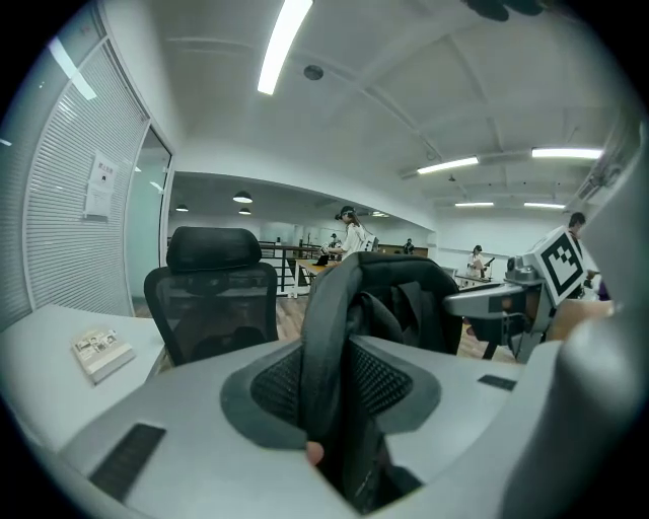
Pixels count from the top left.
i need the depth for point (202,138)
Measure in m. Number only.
1.72
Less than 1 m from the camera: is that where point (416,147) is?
No.
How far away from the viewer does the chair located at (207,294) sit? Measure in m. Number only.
0.48
